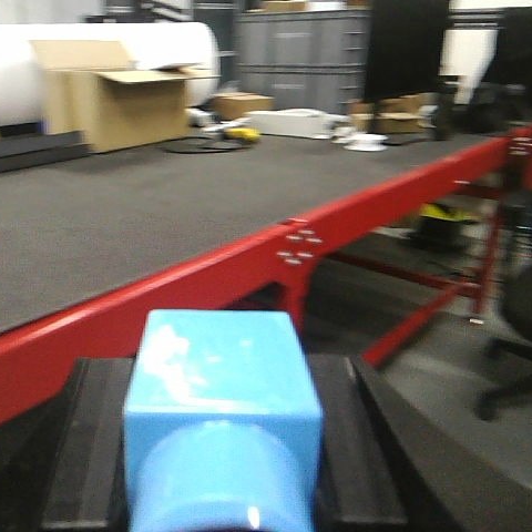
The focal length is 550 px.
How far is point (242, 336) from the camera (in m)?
0.108
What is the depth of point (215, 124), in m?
2.094
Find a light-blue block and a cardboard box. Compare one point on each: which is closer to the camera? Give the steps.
Light-blue block: pixel (223, 415), depth ≈ 8.7 cm
Cardboard box: pixel (231, 105), depth ≈ 213.5 cm
Compare the depths: 8.7 < 213.5
Answer: light-blue block
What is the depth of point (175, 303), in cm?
87.3
